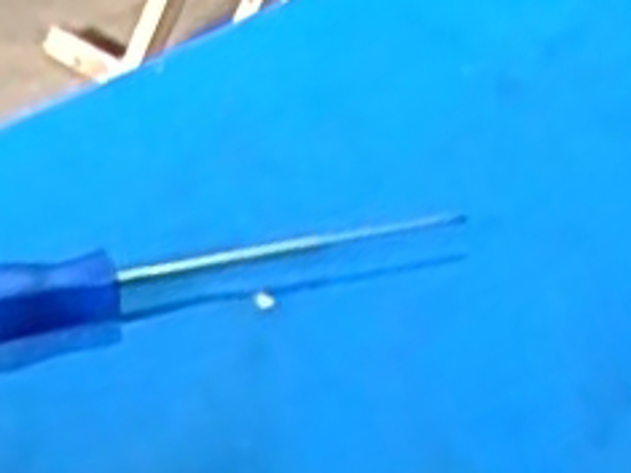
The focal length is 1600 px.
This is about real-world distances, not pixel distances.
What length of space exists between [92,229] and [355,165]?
0.268 feet

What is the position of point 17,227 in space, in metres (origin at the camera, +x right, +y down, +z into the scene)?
(-0.084, -0.003, 0.446)

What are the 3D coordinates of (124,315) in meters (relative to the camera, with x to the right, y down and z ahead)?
(-0.053, 0.022, 0.442)

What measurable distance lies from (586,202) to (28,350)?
0.565 ft

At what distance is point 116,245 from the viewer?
1.471 feet

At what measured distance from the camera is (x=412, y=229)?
1.529 feet

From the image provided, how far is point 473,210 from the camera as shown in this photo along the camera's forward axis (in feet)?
1.558

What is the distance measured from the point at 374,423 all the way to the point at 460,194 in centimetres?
8.8

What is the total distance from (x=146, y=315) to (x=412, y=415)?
79 millimetres

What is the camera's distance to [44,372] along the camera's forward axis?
0.427 meters

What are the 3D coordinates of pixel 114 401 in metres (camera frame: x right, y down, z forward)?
(-0.053, 0.043, 0.417)

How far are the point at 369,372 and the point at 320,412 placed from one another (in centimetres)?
2.0

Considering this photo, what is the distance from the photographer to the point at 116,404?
41.7 cm

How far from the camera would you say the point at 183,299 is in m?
0.448

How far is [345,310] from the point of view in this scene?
447 millimetres

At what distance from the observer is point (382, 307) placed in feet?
1.468

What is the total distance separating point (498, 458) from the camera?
41.1 centimetres
